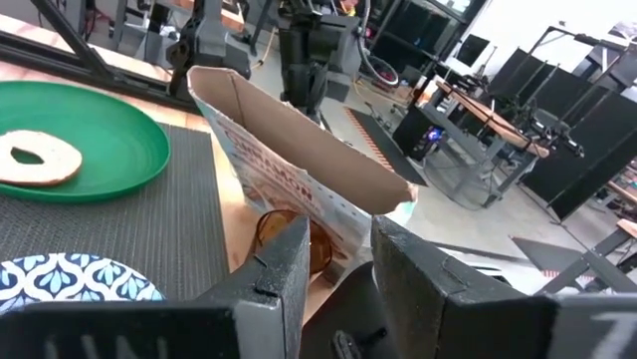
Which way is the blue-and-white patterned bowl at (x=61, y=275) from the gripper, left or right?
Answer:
left
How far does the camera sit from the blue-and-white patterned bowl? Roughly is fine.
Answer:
approximately 0.30 metres
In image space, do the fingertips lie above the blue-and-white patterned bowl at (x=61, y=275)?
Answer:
yes
